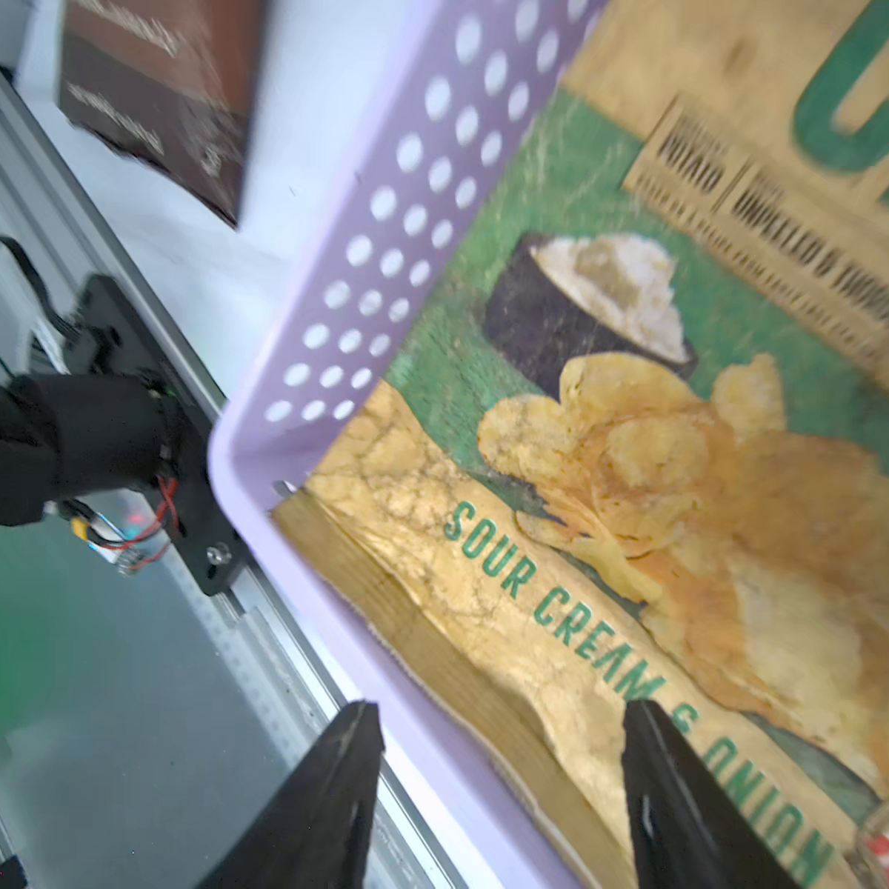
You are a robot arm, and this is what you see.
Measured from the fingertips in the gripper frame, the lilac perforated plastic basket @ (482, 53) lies 0.2 inches to the left, 4.6 inches up and 3.9 inches forward.
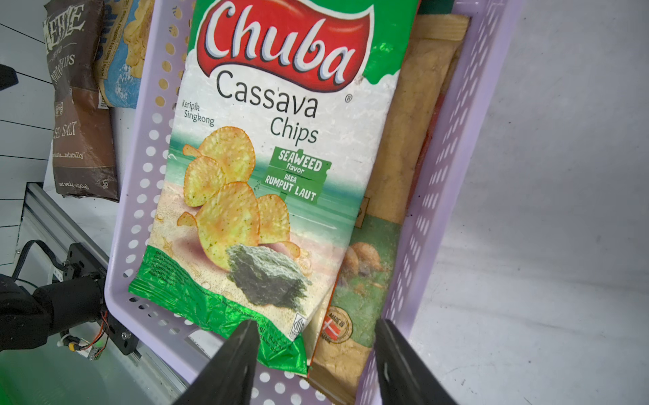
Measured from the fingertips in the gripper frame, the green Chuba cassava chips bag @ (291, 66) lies 0.7 inches to the left, 3.8 inches up and 4.6 inches forward.
